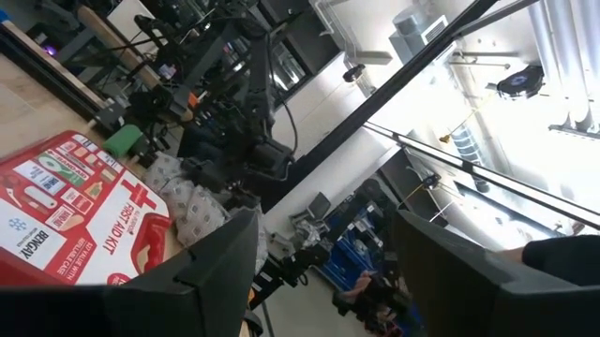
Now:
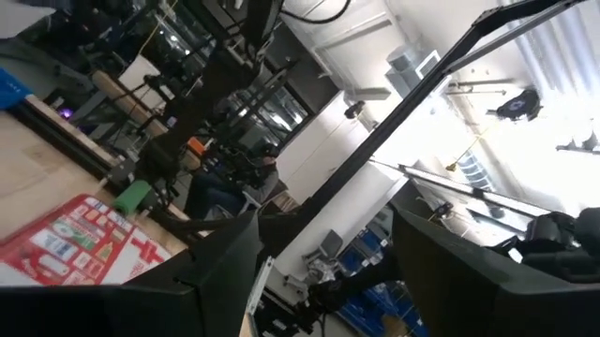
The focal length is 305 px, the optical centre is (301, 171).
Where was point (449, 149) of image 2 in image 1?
[444, 120]
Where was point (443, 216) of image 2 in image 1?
[430, 187]
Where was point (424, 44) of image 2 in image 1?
[432, 8]
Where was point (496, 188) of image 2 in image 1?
[485, 163]
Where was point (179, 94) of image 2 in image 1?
[173, 40]
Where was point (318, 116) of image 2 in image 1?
[315, 77]
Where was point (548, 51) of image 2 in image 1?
[561, 25]
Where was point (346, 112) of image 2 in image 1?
[345, 75]
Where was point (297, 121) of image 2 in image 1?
[294, 80]
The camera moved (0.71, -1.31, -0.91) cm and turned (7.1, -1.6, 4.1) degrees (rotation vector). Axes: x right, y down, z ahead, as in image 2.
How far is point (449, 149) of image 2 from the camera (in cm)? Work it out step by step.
Same point in image 1: (444, 120)
Lens distortion: small
With the camera's turn undone = (444, 120) rotated by (-7.1, 1.6, -4.1) degrees = (450, 147)
Parallax in y = 147 − 149 = -2 px, too small to triangulate
Depth by eye ≈ 354.9 cm
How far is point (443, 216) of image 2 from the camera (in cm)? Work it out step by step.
Same point in image 1: (430, 187)
Lens distortion: small
With the camera's turn undone = (430, 187) rotated by (-7.1, 1.6, -4.1) degrees = (444, 216)
Parallax in x = 444 − 443 = 1 px, too small to triangulate
Depth by eye ≈ 476.2 cm
